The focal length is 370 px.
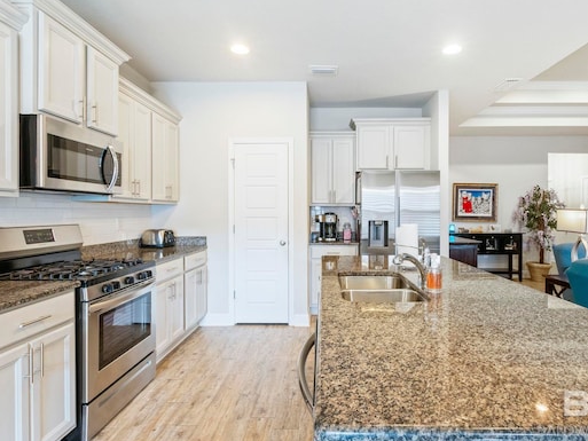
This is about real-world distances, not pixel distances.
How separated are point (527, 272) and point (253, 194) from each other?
18.2 feet

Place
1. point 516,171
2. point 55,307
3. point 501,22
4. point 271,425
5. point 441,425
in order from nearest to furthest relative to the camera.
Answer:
point 441,425
point 55,307
point 271,425
point 501,22
point 516,171

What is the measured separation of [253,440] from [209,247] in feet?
7.75

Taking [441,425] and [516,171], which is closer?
[441,425]

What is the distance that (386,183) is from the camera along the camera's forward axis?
13.5 ft

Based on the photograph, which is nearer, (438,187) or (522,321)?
(522,321)

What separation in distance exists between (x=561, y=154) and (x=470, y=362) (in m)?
7.31

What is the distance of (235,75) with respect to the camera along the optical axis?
3.81 meters

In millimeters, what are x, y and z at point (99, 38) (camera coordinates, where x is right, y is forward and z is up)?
(-1286, 2524, 1208)

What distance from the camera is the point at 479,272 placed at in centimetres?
213

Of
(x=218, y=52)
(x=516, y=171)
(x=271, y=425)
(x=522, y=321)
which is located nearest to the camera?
(x=522, y=321)

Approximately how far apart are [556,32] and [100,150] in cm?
351

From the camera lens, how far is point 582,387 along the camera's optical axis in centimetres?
69

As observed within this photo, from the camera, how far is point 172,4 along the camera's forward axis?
2.55m

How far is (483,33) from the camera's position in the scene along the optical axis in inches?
112

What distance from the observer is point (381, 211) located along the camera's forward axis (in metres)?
4.12

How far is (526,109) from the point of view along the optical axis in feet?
18.4

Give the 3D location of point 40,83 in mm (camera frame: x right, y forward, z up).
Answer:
(-1366, 2075, 744)

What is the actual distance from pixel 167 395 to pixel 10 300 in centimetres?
136

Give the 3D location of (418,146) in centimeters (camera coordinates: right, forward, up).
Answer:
(155, 450, 92)

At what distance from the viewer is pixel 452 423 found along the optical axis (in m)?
0.59

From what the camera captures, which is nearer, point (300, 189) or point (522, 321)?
point (522, 321)

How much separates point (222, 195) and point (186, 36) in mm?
1619
